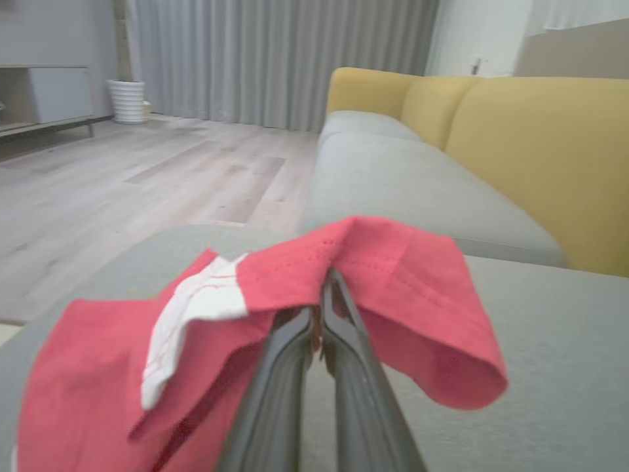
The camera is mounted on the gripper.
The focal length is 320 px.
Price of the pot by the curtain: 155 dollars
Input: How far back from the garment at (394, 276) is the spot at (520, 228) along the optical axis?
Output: Measured from the camera, the spot at (520, 228) sits behind the garment at (394, 276) by 0.6 metres.
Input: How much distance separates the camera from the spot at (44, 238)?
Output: The distance between the lens and the spot at (44, 238) is 1.1 metres.
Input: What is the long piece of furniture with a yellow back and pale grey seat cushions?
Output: A sofa
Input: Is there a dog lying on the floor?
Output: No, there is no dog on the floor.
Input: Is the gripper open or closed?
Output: Closed
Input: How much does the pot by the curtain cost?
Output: The pot by the curtain costs 155 dollars.
